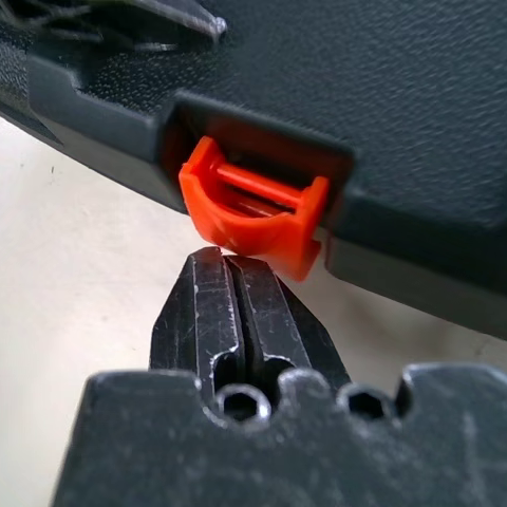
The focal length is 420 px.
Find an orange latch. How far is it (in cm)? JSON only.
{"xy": [259, 217], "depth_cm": 8.2}
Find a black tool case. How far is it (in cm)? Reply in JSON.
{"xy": [405, 100], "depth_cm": 6.2}
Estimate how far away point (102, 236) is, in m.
0.144
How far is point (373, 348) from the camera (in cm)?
10.6
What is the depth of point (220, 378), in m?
0.063
